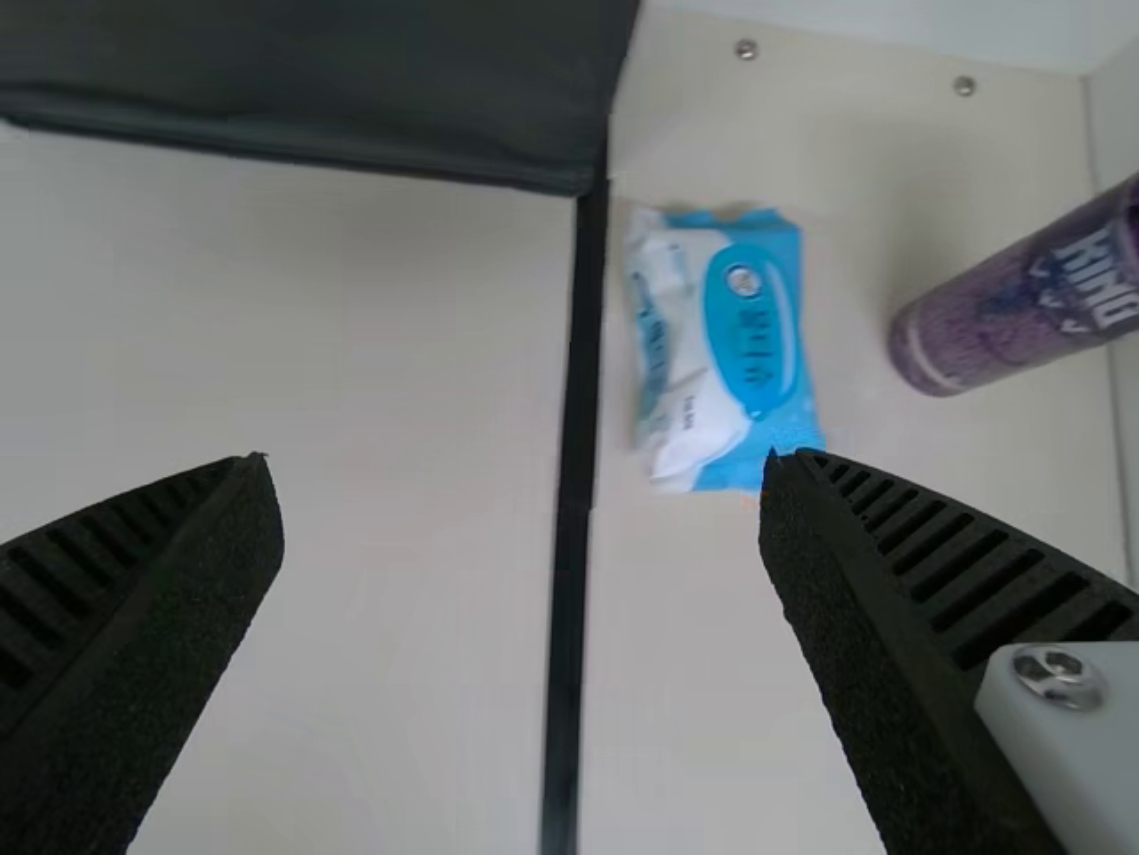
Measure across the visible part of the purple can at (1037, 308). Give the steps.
Physical span ~ 5.2 cm
Edges: (1004, 249), (1065, 356)
Span in the image = sqrt((1065 - 1004)**2 + (356 - 249)**2) = 123 px
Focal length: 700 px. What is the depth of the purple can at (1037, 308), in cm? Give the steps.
Depth = focal length * physical span / span in the image = 700 * 5.2 / 123 = 29.6 cm
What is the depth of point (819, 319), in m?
0.38
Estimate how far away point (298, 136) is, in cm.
34.8
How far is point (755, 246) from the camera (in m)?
0.33
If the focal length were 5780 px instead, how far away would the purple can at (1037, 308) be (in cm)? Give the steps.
Depth = focal length * physical span / span in the image = 5780 * 5.2 / 123 = 244.4 cm
